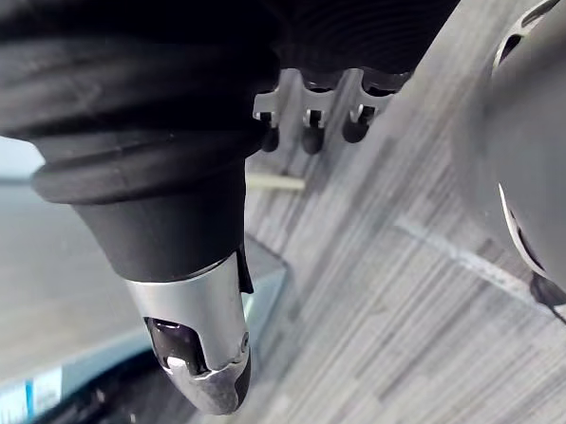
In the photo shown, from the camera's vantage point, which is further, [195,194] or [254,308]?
[254,308]

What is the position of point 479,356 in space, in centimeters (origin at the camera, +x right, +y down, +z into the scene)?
(38.1, 28.1, 55.3)

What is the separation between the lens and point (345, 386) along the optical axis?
0.725 m

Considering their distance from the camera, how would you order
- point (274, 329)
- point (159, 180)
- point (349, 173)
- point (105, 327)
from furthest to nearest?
1. point (274, 329)
2. point (349, 173)
3. point (105, 327)
4. point (159, 180)

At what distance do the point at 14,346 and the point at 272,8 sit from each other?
495mm

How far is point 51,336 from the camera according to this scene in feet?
1.256

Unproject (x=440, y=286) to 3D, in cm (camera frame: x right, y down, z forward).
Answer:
(31.6, 15.1, 57.9)

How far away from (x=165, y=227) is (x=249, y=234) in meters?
0.763

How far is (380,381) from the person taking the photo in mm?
672

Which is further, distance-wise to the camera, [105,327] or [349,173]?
[349,173]

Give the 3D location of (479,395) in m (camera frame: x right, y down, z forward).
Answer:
(0.388, 0.363, 0.558)

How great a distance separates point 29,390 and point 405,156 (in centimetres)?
67.7

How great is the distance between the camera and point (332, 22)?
0.286 ft

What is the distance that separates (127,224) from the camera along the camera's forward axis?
7.3 centimetres

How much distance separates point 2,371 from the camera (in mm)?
320

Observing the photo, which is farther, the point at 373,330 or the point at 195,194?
the point at 373,330

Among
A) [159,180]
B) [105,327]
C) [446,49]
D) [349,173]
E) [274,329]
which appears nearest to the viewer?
[159,180]

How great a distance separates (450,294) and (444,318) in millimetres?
52

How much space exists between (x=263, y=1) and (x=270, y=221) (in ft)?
2.387

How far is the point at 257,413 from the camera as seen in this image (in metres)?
0.899

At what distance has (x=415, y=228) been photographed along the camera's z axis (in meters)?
0.589

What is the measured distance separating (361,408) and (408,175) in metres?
0.582

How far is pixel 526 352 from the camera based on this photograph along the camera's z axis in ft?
1.671
